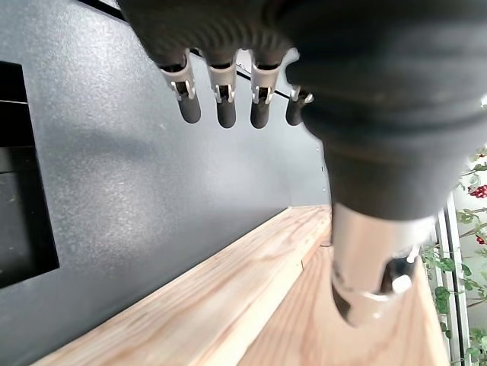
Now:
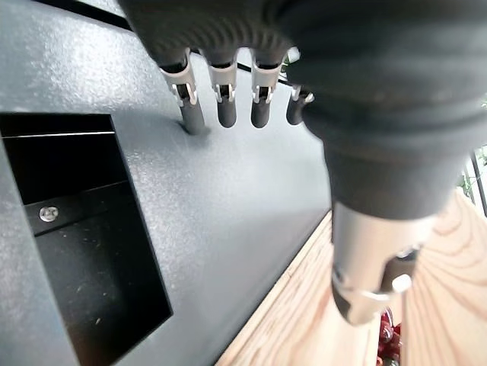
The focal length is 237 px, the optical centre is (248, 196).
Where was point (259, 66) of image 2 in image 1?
on the gripper
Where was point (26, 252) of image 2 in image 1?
out of view
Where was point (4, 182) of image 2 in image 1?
out of view
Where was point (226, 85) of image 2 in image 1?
on the gripper
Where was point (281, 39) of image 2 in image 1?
on the gripper
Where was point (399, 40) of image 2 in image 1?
on the gripper
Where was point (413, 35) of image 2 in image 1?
on the gripper
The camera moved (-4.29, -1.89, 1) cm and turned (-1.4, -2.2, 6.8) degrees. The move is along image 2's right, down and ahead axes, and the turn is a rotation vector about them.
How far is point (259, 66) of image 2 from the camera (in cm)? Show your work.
Same point in image 1: it moves with the camera, so can't triangulate
Depth by eye ≈ 12.3 cm
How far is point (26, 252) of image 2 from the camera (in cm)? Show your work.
Same point in image 1: out of view, so can't triangulate
Depth by eye ≈ 8.2 cm
